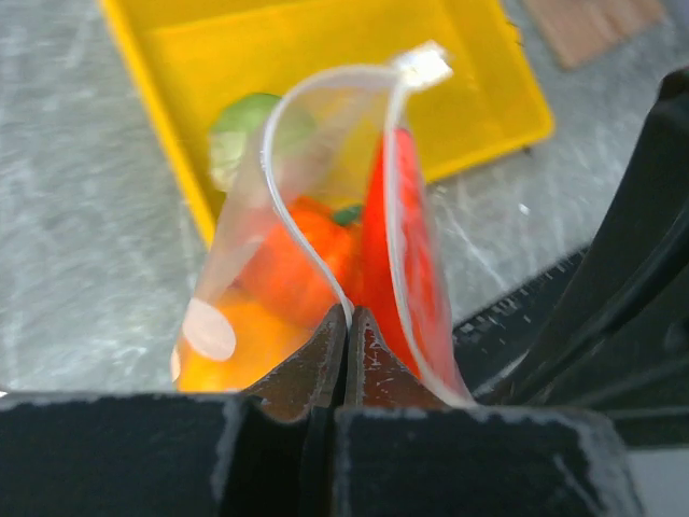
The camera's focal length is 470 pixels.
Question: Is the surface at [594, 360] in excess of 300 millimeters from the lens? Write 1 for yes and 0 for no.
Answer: 0

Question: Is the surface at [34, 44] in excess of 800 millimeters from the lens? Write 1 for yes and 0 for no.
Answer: 0

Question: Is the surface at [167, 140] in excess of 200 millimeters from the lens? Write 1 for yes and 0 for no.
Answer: 1

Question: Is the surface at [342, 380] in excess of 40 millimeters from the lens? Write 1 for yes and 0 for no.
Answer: 1

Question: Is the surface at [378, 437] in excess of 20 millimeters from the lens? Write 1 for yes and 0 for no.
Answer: 1

